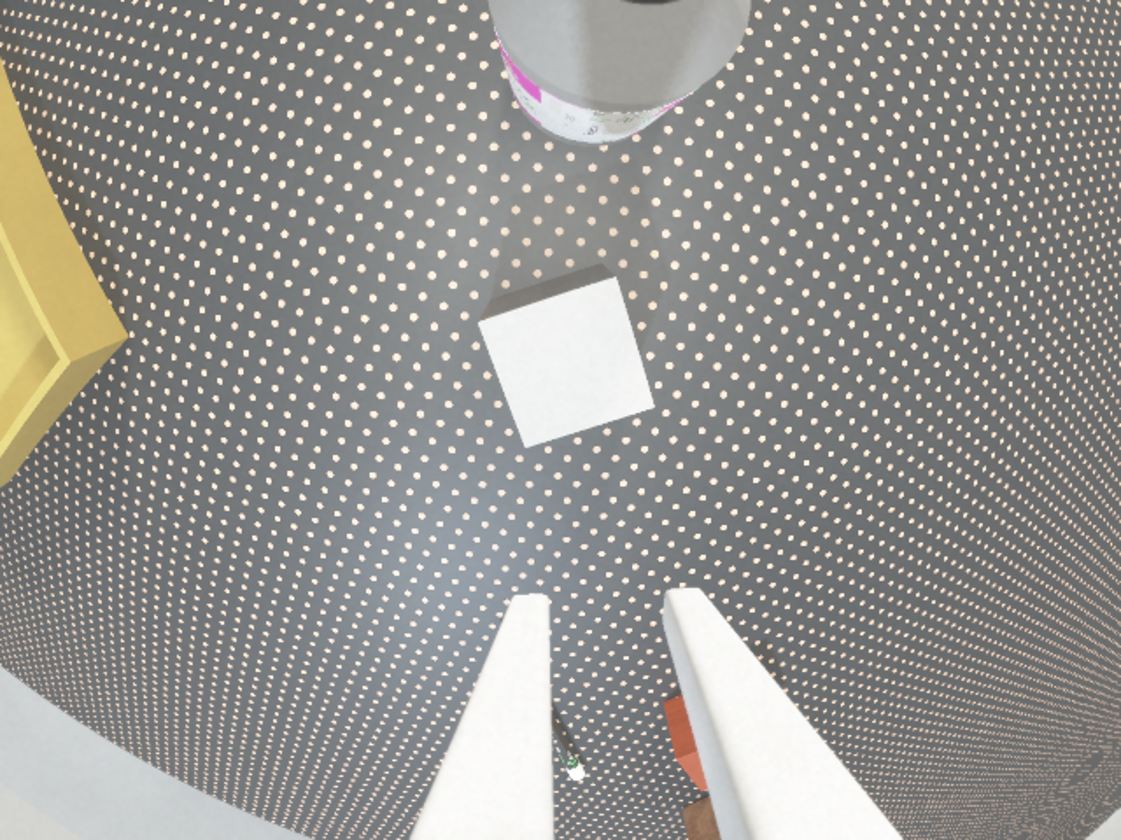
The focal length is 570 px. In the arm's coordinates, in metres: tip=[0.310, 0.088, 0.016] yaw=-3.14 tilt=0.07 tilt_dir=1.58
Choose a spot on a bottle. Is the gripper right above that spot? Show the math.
Bottle: at (612, 60)
Spot straight below the gripper: (578, 427)
Gap right in the picture ≈ 0.003 m
Gap up in the picture ≈ 0.097 m
Picture right, in the arm's axes = (cos(yaw), sin(yaw)) = (cos(-3.14), sin(-3.14)) = (-1.000, -0.002)
Picture up, in the arm's axes = (-sin(yaw), cos(yaw)) = (0.002, -1.000)
Move = gap right × picture right + gap up × picture up = 0.003 × (-1.000, -0.002) + 0.097 × (0.002, -1.000) = (-0.003, -0.097) m
New position = tip + move = (0.310, 0.088) + (-0.003, -0.097) = (0.307, -0.009) m
Distance to move = √((-0.003)² + (-0.097)²) = 0.097 m
Lined up (within 0.02 m)? 0.097 ≥ 0.02, so no
